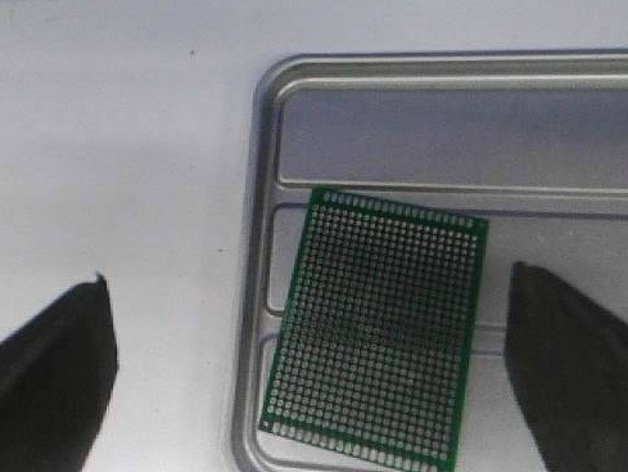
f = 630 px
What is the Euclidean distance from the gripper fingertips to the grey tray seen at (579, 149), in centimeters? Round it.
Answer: 14cm
